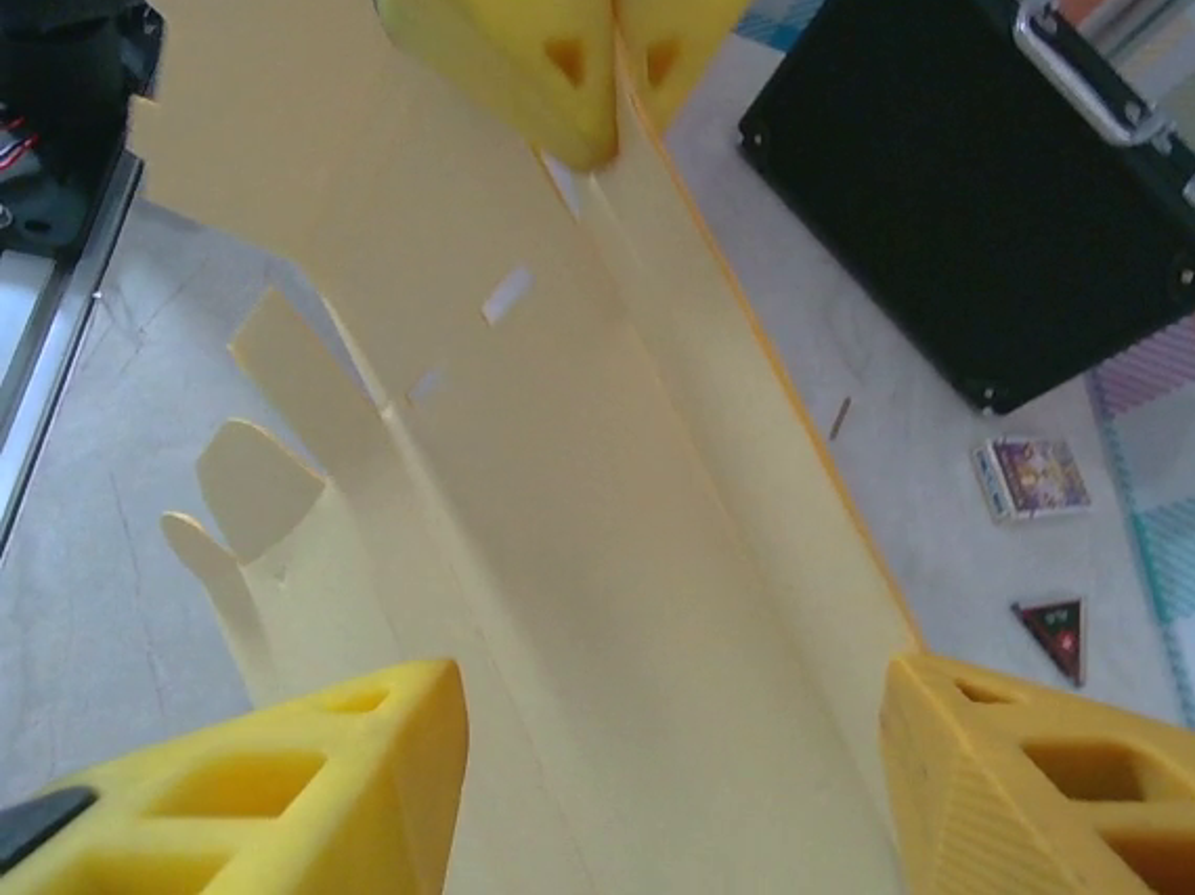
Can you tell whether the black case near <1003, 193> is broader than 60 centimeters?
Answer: No.
